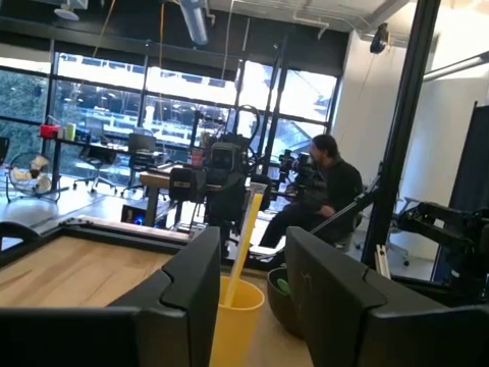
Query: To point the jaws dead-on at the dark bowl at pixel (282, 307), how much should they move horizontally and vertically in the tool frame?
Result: 0.07 m to the right; 0.28 m down
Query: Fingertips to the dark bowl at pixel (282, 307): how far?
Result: ~0.42 m
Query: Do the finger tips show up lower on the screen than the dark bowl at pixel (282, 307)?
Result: no
